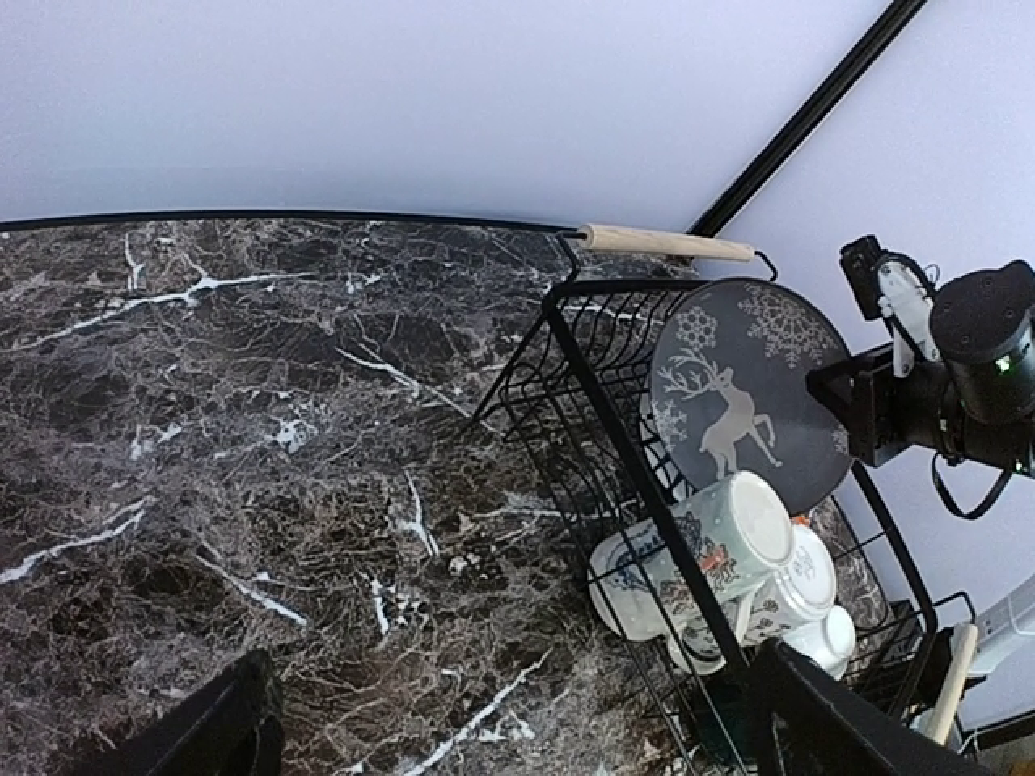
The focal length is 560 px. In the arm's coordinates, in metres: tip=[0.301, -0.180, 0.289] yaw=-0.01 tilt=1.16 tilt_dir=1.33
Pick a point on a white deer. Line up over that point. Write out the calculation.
White deer: at (738, 424)
Spot straight below the gripper: (303, 729)
Error right in the picture: about 0.255 m
Error up in the picture: about 0.213 m
Picture right, in the arm's axes = (cos(yaw), sin(yaw)) = (cos(-0.01), sin(-0.01)) = (1.000, -0.010)
Picture up, in the arm's axes = (-sin(yaw), cos(yaw)) = (0.010, 1.000)
Move = error right * picture right + error up * picture up = 0.255 * (1.000, -0.010) + 0.213 * (0.010, 1.000) = (0.257, 0.210) m
Target = tip + move = (0.301, -0.180) + (0.257, 0.210) = (0.558, 0.030) m
Length of the move = sqrt(0.257^2 + 0.210^2) = 0.332 m
Lined up before moving (within 0.02 m)? 0.332 >= 0.02, so no
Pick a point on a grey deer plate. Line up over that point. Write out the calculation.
Grey deer plate: at (738, 348)
Spot straight below the gripper: (303, 729)
Error right in the picture: about 0.243 m
Error up in the picture: about 0.262 m
Picture right, in the arm's axes = (cos(yaw), sin(yaw)) = (cos(-0.01), sin(-0.01)) = (1.000, -0.010)
Picture up, in the arm's axes = (-sin(yaw), cos(yaw)) = (0.010, 1.000)
Move = error right * picture right + error up * picture up = 0.243 * (1.000, -0.010) + 0.262 * (0.010, 1.000) = (0.246, 0.260) m
Target = tip + move = (0.301, -0.180) + (0.246, 0.260) = (0.547, 0.080) m
Length of the move = sqrt(0.246^2 + 0.260^2) = 0.358 m
Lined up before moving (within 0.02 m)? 0.358 >= 0.02, so no
